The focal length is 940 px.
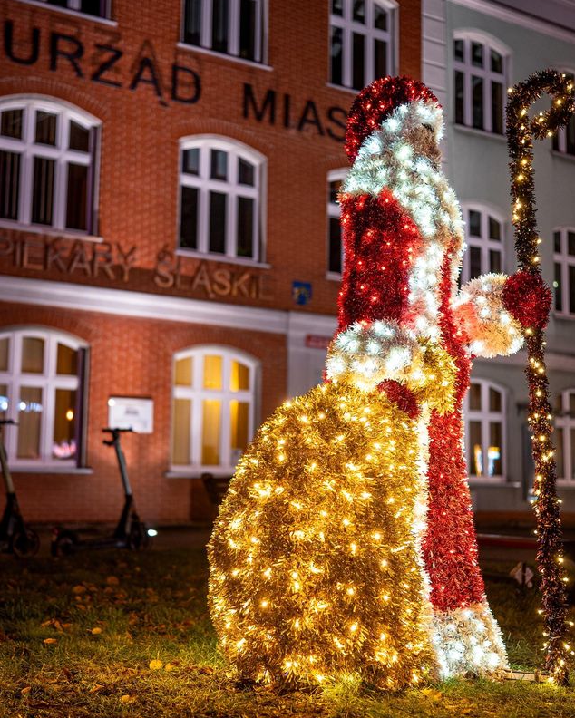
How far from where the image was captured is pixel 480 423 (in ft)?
61.7

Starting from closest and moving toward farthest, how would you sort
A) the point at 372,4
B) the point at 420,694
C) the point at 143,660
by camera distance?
the point at 420,694 < the point at 143,660 < the point at 372,4

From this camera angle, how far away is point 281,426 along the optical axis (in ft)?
15.3

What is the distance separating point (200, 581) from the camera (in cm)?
855

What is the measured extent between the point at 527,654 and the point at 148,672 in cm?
231

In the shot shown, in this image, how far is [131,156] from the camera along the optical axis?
1496 centimetres

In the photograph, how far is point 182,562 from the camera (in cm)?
989

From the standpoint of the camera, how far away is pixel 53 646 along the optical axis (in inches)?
219

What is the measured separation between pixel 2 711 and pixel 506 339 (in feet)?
10.4

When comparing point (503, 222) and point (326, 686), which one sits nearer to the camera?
point (326, 686)

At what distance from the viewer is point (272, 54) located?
16.6 metres

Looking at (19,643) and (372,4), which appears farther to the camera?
(372,4)

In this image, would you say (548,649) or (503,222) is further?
(503,222)

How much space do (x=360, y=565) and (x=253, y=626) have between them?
0.58 meters

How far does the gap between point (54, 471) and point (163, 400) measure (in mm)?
2075

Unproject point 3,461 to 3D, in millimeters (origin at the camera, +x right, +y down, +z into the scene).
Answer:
(-3049, 1104, 10035)

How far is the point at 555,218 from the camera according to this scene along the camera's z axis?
66.6 ft

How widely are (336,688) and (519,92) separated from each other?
3.44 m

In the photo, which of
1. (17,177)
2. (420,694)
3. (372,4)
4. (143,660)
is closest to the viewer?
(420,694)

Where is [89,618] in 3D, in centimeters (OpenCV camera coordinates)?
(-139, 182, 656)

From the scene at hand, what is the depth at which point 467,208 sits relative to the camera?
1922cm

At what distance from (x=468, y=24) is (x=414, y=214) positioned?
16.1m

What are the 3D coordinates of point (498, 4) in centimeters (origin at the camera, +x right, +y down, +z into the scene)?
(447, -750, 1988)
